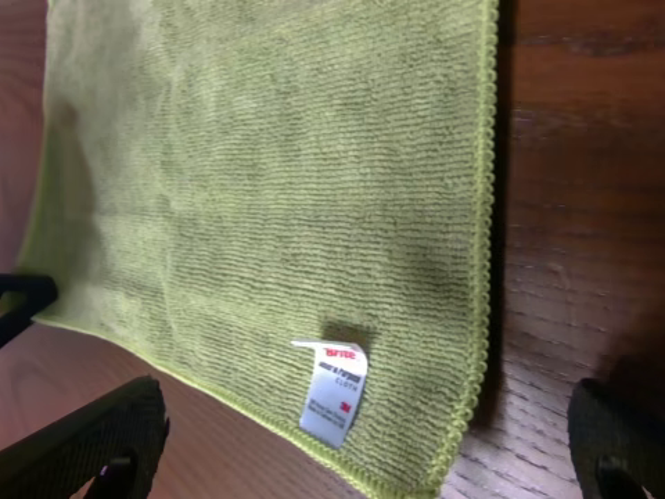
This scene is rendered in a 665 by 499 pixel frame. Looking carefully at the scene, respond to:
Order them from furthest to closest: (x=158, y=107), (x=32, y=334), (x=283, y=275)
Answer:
(x=32, y=334), (x=158, y=107), (x=283, y=275)

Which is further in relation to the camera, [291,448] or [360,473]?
[291,448]

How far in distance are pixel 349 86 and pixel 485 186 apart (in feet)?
0.182

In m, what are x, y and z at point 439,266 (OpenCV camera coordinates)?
(0.029, 0.005, 0.118)

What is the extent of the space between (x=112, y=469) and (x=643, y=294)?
0.357 ft

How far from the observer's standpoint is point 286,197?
0.513 ft

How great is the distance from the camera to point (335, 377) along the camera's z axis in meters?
0.142

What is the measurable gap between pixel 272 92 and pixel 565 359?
0.126 meters

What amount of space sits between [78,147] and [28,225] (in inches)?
4.08

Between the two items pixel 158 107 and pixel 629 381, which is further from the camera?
pixel 158 107

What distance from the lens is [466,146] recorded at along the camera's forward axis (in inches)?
4.43

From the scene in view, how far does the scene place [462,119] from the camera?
0.113 m

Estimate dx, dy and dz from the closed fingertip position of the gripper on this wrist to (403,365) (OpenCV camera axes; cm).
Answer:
(1.4, -0.2, 3.2)

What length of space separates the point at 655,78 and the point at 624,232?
1.25 inches

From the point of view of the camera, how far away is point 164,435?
0.320 ft

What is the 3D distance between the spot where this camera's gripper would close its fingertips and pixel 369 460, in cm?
4.0

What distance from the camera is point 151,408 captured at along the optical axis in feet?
0.300

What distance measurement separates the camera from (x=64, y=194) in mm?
291

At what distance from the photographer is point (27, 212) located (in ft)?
1.123

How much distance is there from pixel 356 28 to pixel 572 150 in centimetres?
7.5

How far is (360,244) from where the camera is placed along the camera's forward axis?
0.444 ft

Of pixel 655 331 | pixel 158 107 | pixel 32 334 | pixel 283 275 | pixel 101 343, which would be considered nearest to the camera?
pixel 655 331

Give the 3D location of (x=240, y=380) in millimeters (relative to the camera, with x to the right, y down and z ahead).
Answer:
(-35, 50, 174)

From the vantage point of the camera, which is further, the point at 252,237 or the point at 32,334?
the point at 32,334

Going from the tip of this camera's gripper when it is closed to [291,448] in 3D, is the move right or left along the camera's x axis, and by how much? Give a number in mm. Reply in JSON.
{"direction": "left", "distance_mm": 20}

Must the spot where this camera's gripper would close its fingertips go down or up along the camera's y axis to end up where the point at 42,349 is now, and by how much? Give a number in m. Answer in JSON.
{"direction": "down", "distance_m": 0.036}

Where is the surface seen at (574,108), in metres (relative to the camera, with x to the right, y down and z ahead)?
(0.054, -0.032, 0.097)
